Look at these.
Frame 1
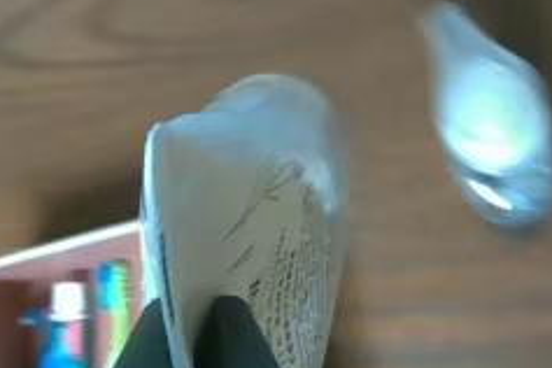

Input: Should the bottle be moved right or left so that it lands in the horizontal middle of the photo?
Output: Left
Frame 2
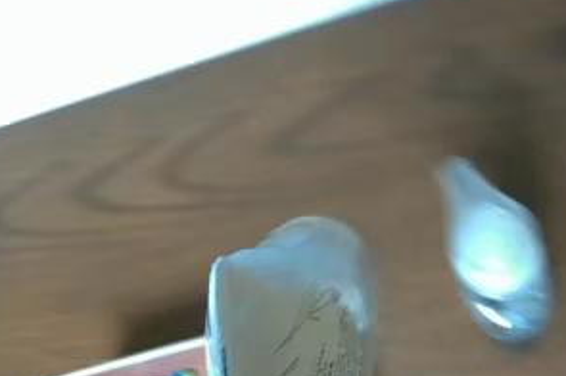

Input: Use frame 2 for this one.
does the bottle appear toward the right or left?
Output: Right
